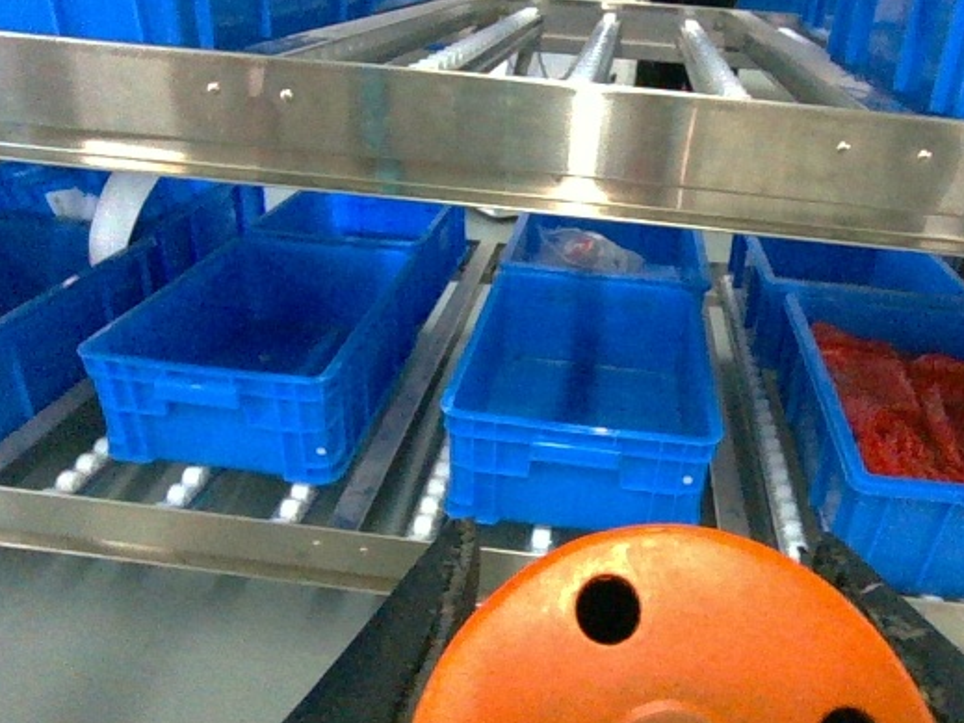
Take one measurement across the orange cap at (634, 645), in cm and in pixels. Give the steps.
Actual size ≈ 3.9 cm
Endpoints: (450, 645), (886, 645)
Apparent size = 886 − 450 = 436 px
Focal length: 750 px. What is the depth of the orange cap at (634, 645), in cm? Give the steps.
Depth = focal length × actual size ÷ apparent size = 750 × 3.9 ÷ 436 = 6.7 cm
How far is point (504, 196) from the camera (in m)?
0.595
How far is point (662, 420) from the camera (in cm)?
116.9
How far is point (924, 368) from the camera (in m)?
1.155
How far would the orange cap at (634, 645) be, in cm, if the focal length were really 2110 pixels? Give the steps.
Depth = focal length × actual size ÷ apparent size = 2110 × 3.9 ÷ 436 = 18.9 cm
